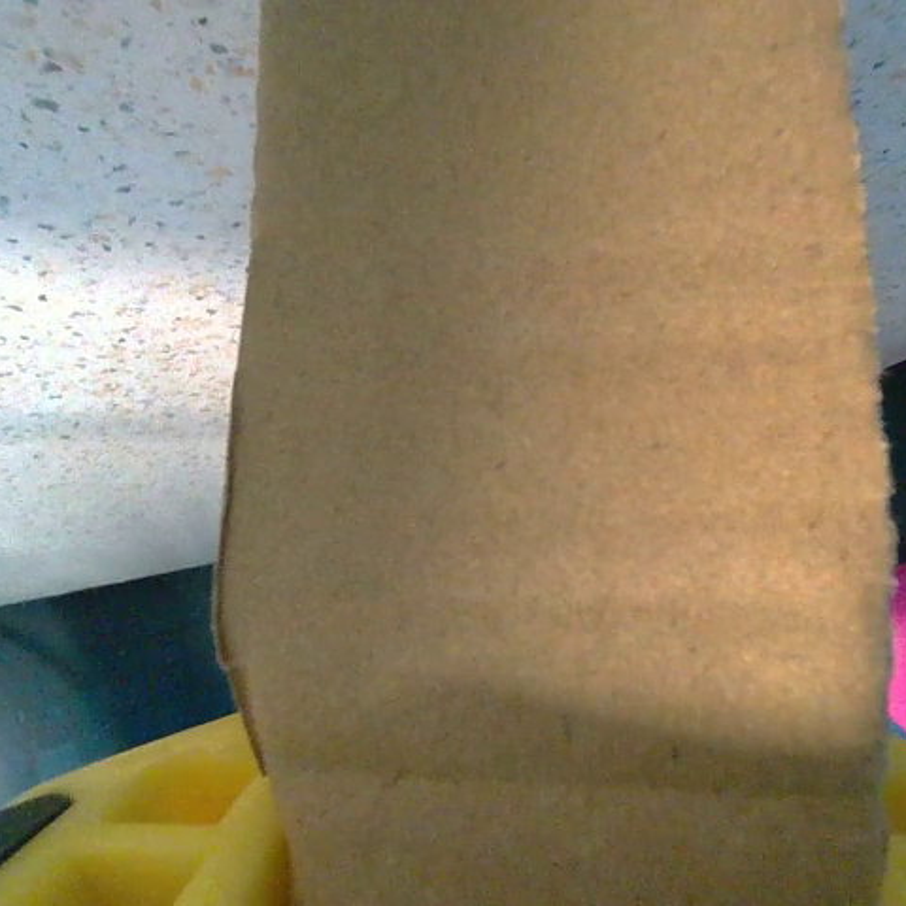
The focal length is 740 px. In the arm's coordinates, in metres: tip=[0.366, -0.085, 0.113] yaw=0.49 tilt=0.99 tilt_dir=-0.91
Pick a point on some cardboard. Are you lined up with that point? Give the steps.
Cardboard: at (559, 542)
Spot straight below the gripper: (366, 12)
Error right in the image ≈ 0.007 m
Error up in the image ≈ 0.037 m (as if seen from straight overhead; perspective puts the point's pixel below the landing spot)
Image right, in the arm's axes = (cos(yaw), sin(yaw)) = (cos(0.49), sin(0.49)) = (0.882, 0.471)
Image up, in the arm's axes = (-sin(yaw), cos(yaw)) = (-0.471, 0.882)
Move = error right × image right + error up × image up = 0.007 × (0.882, 0.471) + 0.037 × (-0.471, 0.882) = (-0.011, 0.036) m
Target = tip + move = (0.366, -0.085) + (-0.011, 0.036) = (0.355, -0.049) m
Distance to move = √((-0.011)² + 0.036²) = 0.038 m
Lined up (within 0.02 m)? 0.038 ≥ 0.02, so no
